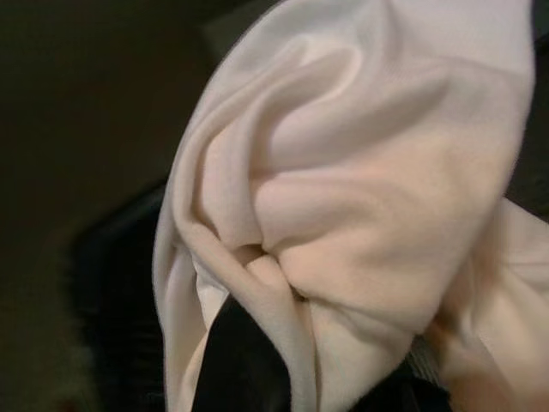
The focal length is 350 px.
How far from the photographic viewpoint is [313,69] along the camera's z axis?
7.2 cm

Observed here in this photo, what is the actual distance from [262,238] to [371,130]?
0.094ft

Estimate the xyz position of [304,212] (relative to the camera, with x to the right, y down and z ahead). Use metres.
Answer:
(0.005, 0.001, 0.061)

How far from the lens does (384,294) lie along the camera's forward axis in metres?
0.055

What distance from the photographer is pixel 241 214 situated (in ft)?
0.209

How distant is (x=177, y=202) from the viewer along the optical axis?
6.6 cm

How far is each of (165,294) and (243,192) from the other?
0.059 meters

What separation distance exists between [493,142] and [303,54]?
1.76 inches

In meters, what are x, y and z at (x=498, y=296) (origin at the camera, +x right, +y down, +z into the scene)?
(0.063, 0.025, 0.098)

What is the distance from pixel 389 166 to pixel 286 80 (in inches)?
1.11

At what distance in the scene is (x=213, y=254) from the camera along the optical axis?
0.198 ft

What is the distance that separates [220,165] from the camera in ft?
0.218

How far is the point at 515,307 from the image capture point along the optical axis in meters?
0.096

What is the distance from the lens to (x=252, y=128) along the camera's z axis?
2.61 inches

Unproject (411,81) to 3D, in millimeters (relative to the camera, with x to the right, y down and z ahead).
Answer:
(25, -24, 64)

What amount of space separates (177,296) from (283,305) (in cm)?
5.5

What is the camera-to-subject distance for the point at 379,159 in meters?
0.064
